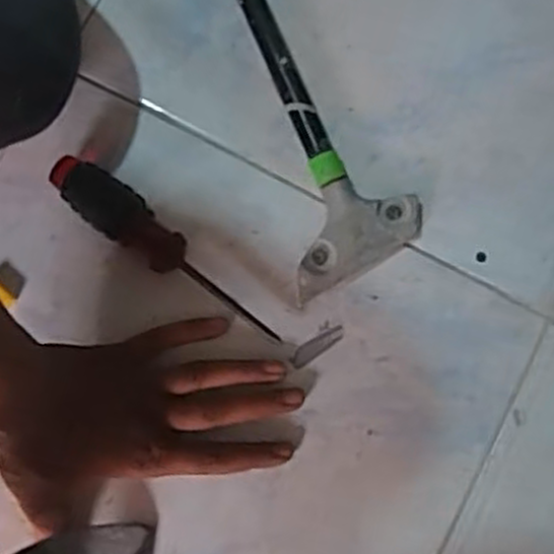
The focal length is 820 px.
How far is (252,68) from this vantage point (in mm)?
594

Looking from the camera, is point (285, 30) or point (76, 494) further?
point (285, 30)

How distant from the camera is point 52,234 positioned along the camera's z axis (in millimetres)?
569

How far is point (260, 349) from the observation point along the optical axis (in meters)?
0.552

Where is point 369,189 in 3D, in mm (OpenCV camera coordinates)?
(66, -62, 575)

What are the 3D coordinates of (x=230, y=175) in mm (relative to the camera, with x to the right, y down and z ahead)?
(-33, -73, 579)

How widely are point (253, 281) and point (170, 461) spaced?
130mm

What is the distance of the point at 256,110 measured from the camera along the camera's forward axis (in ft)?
1.924

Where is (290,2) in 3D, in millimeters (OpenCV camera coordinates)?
(10, -202, 594)

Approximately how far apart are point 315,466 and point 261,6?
0.324 metres

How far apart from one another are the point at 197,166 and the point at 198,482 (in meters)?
0.216

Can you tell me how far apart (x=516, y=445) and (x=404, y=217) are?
17.0cm

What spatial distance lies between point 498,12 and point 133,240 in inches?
12.32

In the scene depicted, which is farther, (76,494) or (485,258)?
(485,258)

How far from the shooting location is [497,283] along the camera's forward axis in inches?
22.09

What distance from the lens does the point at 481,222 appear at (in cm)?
56.8

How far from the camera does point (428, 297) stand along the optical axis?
560 mm

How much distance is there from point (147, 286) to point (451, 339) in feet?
0.686

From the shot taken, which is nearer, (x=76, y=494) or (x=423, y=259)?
(x=76, y=494)

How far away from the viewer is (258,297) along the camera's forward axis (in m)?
0.562

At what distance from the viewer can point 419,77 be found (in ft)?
1.908
